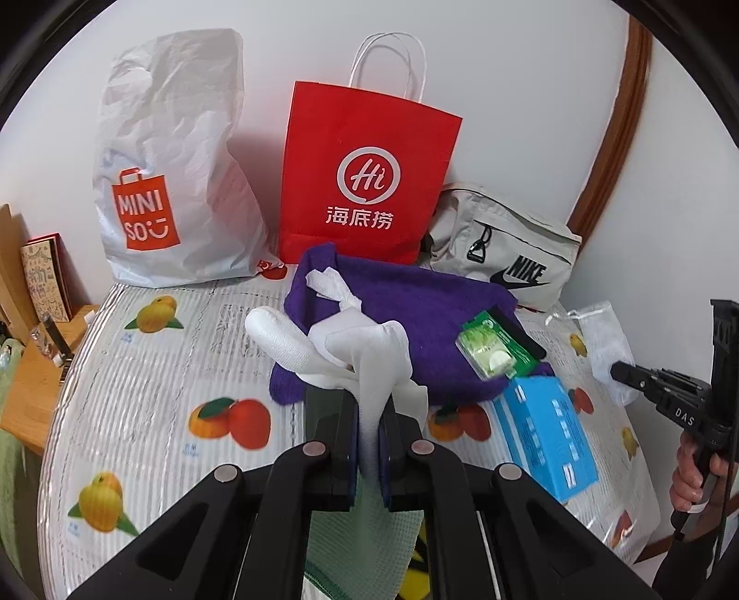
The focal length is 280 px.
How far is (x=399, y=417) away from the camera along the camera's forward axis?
9.4cm

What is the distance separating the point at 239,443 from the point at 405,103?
427 millimetres

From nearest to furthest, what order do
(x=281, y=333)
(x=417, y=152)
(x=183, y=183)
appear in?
1. (x=281, y=333)
2. (x=183, y=183)
3. (x=417, y=152)

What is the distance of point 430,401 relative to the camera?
29.6cm

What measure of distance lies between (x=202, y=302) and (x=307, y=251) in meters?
0.164

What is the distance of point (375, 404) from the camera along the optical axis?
4.01 inches

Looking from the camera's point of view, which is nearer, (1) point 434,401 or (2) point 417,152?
(1) point 434,401

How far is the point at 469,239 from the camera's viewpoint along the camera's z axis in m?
0.441

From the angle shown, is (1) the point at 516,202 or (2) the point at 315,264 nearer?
(2) the point at 315,264

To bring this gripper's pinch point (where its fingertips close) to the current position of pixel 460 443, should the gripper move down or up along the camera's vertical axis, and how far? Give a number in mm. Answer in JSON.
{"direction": "down", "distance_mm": 101}

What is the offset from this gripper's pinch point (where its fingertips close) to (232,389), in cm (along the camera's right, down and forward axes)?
(-13.7, 3.6, 13.4)

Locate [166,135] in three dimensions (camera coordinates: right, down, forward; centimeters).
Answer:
(-19.5, -18.2, 18.2)

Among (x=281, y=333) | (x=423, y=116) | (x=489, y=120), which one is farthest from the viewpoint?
(x=489, y=120)

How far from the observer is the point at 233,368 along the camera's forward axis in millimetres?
282

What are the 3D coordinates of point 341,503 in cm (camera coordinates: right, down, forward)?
(-0.6, 4.7, 6.2)

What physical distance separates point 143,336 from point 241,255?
16.9 cm

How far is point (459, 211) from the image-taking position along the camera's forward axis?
1.378 ft

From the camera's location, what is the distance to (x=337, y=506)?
0.203 ft

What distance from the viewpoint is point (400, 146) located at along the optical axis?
12.68 inches

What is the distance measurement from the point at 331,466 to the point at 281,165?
47.0 cm

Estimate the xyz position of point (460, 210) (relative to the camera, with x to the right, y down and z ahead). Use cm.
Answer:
(15.6, -18.0, 41.9)

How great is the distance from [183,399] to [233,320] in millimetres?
121

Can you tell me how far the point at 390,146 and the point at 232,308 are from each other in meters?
0.296

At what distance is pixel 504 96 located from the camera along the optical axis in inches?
14.39

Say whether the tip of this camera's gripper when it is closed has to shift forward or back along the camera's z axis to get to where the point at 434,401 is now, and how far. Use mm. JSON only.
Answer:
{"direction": "forward", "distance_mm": 170}

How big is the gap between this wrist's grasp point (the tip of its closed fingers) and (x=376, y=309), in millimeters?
266

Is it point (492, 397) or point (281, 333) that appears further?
point (492, 397)
